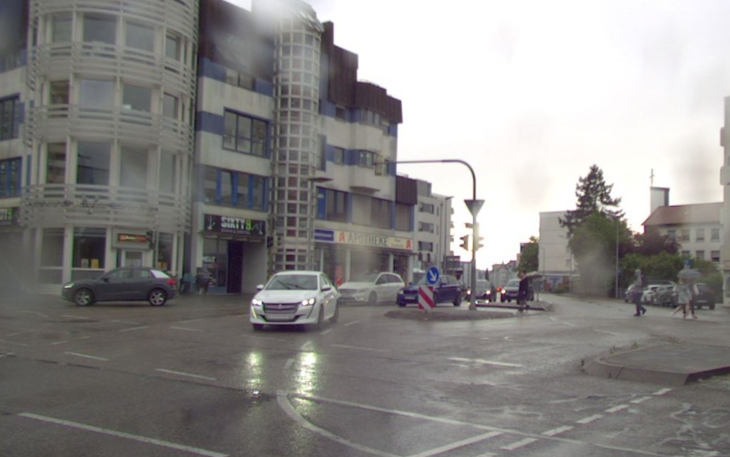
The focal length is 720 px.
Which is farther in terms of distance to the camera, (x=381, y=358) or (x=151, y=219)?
(x=151, y=219)

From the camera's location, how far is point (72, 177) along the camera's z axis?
35608 millimetres

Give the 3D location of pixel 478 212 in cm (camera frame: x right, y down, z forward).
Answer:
(445, -60, 2770)

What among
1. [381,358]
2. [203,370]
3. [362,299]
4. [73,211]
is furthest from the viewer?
[73,211]

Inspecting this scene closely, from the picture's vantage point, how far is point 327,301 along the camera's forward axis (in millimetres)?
19165

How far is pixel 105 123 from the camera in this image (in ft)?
120

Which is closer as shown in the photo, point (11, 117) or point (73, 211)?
point (73, 211)

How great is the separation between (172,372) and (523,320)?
616 inches

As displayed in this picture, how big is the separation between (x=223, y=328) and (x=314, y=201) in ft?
65.2

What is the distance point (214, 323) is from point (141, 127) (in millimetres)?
17752

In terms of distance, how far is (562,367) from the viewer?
1143 cm

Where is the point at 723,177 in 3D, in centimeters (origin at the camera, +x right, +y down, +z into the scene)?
(2533, -347, 4875)

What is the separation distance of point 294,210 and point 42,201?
13640mm

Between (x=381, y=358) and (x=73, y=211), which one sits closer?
(x=381, y=358)

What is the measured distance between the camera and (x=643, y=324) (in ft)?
72.0

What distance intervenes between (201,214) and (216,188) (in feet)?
6.19

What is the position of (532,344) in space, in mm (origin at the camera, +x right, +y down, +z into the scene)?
(3553, 2389, 14863)

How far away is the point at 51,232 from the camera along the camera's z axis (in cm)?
3584

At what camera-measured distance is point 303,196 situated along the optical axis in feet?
149

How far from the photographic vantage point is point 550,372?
11.0 metres

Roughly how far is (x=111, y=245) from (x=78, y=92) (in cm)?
725

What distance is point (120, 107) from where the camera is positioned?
36.2 metres

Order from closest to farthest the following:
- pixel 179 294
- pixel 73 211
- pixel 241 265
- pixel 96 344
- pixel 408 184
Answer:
pixel 96 344 < pixel 179 294 < pixel 73 211 < pixel 241 265 < pixel 408 184
